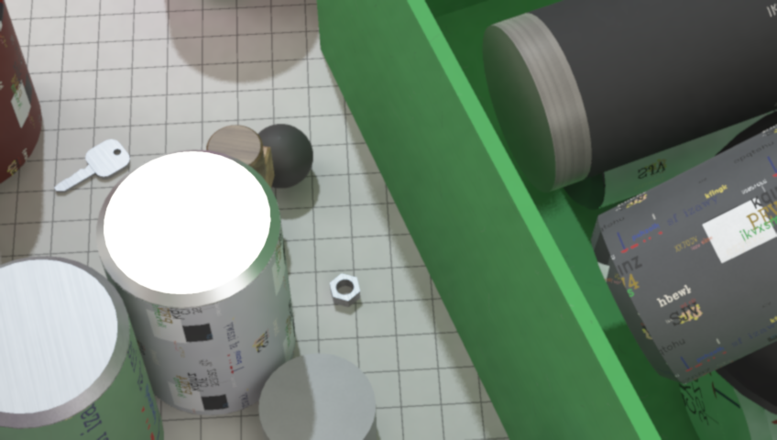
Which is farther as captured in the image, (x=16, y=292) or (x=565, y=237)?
(x=565, y=237)

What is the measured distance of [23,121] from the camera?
74.8cm

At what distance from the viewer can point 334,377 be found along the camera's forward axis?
2.223 feet

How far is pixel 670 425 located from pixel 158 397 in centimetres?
22.7

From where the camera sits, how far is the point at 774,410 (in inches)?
22.67

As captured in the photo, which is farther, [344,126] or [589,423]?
[344,126]

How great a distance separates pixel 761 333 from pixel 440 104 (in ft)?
0.50

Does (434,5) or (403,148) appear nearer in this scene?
(403,148)

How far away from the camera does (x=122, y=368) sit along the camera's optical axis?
1.961 feet

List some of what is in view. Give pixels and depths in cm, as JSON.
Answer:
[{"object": "can", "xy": [201, 277], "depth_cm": 61.1}, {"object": "ball", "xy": [288, 154], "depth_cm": 73.9}]

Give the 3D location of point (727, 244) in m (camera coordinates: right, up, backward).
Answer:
(0.116, -0.008, -0.535)

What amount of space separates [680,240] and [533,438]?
0.470 ft

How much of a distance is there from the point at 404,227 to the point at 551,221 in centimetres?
7.0

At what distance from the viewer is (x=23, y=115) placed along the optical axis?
746 millimetres

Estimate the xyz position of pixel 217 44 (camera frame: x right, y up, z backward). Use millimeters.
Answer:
(-88, 91, -809)

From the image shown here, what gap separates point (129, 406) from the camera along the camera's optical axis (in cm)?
62.0

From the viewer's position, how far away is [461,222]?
2.109ft

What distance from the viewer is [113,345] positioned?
596 millimetres
